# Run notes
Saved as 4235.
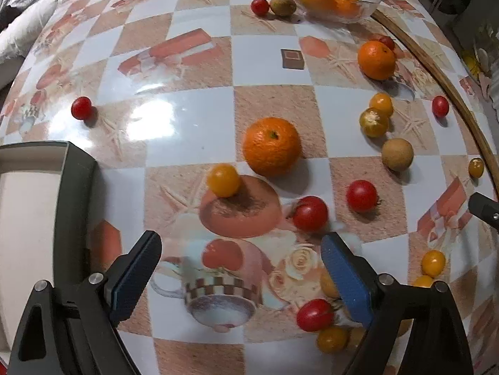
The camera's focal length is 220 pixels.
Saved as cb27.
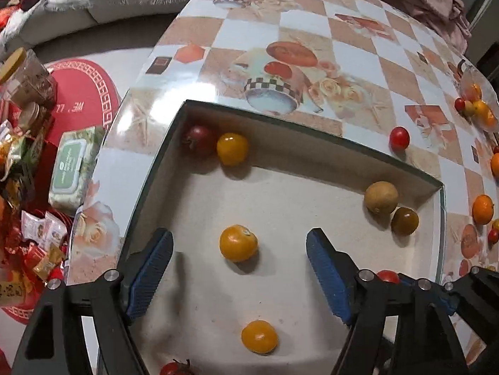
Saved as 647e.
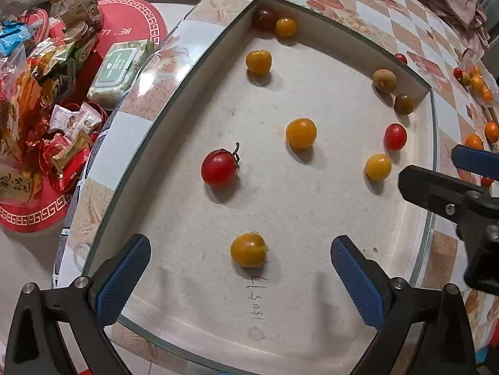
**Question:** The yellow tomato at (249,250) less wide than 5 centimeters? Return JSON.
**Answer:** {"result": true}

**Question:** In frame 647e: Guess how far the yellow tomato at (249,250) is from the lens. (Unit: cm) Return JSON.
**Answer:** {"result_cm": 11.9}

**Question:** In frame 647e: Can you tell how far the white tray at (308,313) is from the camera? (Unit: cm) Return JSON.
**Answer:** {"result_cm": 12.7}

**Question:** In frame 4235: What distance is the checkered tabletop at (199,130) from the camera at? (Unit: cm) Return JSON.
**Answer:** {"result_cm": 15.4}

